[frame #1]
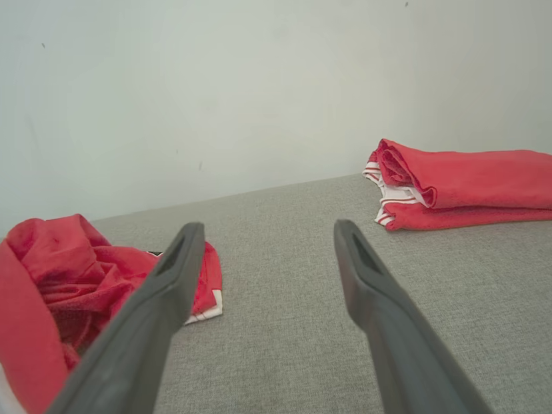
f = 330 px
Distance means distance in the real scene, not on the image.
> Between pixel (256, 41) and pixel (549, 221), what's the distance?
18.2 inches
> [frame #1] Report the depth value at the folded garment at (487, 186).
11.5 inches
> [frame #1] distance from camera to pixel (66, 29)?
20.4 inches
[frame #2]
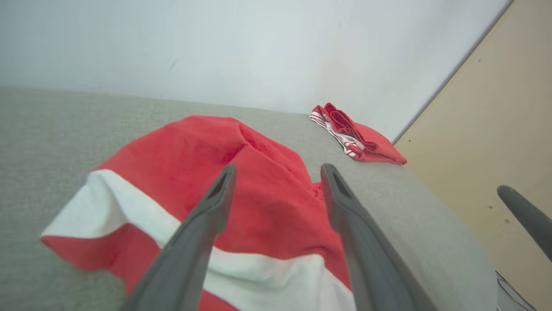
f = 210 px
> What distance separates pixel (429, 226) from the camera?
13.4 inches
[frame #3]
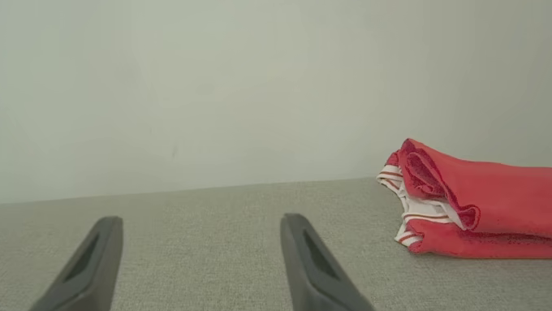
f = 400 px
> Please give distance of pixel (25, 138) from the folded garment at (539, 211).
26.0 inches
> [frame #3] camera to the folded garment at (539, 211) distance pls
12.4 inches
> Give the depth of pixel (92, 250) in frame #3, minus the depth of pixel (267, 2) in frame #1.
-16.5 inches
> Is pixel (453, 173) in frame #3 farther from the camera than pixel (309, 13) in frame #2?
no
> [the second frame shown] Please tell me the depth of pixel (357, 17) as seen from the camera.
22.3 inches
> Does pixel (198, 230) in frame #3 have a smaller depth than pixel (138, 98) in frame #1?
yes
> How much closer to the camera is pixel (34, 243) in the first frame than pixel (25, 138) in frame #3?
14.6 inches
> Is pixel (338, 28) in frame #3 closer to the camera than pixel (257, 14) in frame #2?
no
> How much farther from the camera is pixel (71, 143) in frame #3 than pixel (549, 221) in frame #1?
12.6 inches
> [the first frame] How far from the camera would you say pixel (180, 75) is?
21.6 inches
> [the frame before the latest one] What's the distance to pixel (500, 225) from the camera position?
30.0 inches
